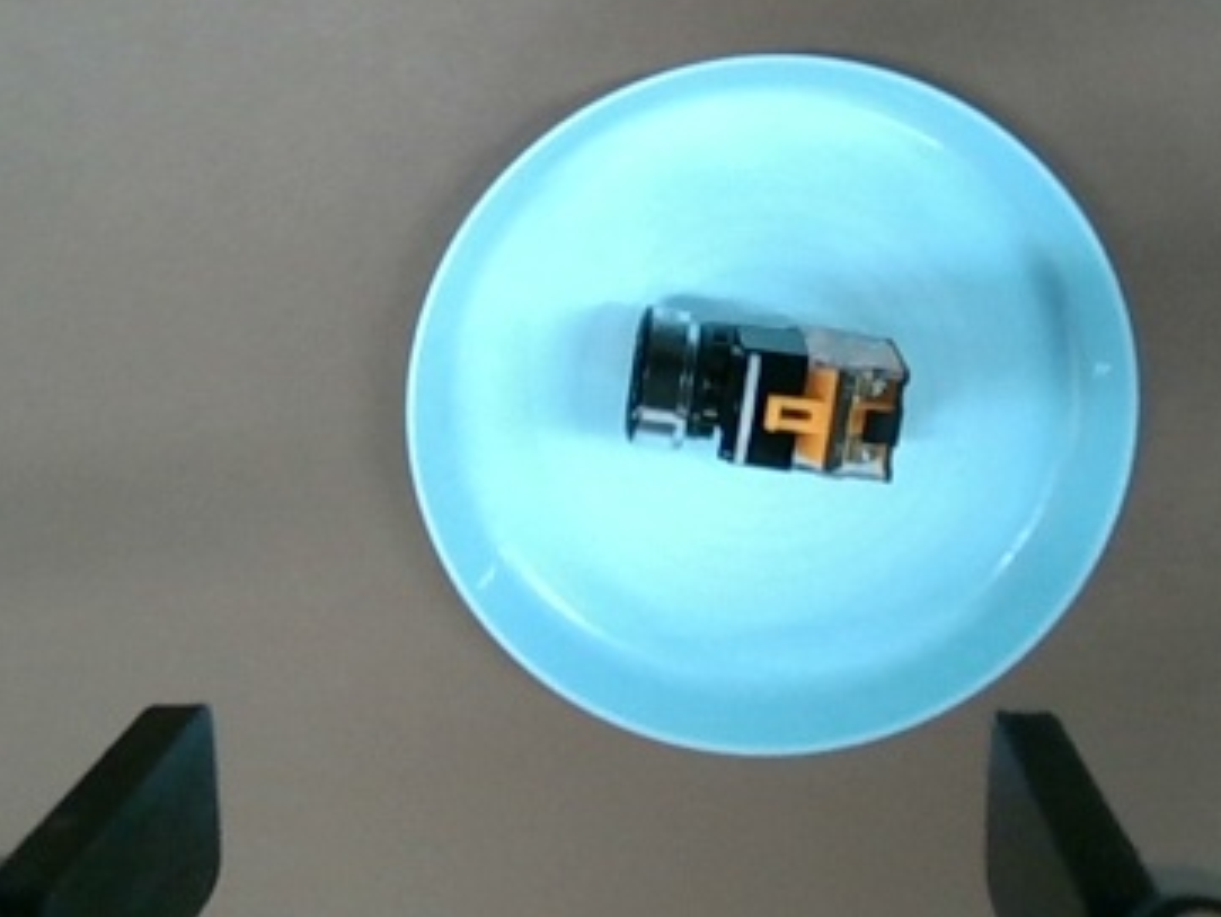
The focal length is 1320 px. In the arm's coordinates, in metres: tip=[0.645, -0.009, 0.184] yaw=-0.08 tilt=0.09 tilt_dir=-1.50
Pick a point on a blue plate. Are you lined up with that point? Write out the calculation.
Blue plate: pixel (576, 573)
Spot straight below the gripper: (632, 428)
Offset right in the image ≈ -0.017 m
Offset up in the image ≈ -0.049 m
Image right, in the arm's axes = (cos(yaw), sin(yaw)) = (cos(-0.08), sin(-0.08)) = (0.997, -0.080)
Image up, in the arm's axes = (-sin(yaw), cos(yaw)) = (0.080, 0.997)
Move = offset right · image right + offset up · image up = -0.017 · (0.997, -0.080) + (-0.049) · (0.080, 0.997) = (-0.021, -0.047) m
Target = tip + move = (0.645, -0.009) + (-0.021, -0.047) = (0.624, -0.056) m
Length of the move = √((-0.021)² + (-0.047)²) = 0.051 m
Lined up (within 0.02 m)? 0.051 ≥ 0.02, so no
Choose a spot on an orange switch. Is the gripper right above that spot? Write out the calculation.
Orange switch: pixel (782, 411)
Spot straight below the gripper: (632, 428)
Offset right in the image ≈ 0.036 m
Offset up in the image ≈ 0.005 m
Image right, in the arm's axes = (cos(yaw), sin(yaw)) = (cos(-0.08), sin(-0.08)) = (0.997, -0.080)
Image up, in the arm's axes = (-sin(yaw), cos(yaw)) = (0.080, 0.997)
Move = offset right · image right + offset up · image up = 0.036 · (0.997, -0.080) + 0.005 · (0.080, 0.997) = (0.036, 0.002) m
Target = tip + move = (0.645, -0.009) + (0.036, 0.002) = (0.681, -0.007) m
Length of the move = √(0.036² + 0.002²) = 0.036 m
Lined up (within 0.02 m)? 0.036 ≥ 0.02, so no
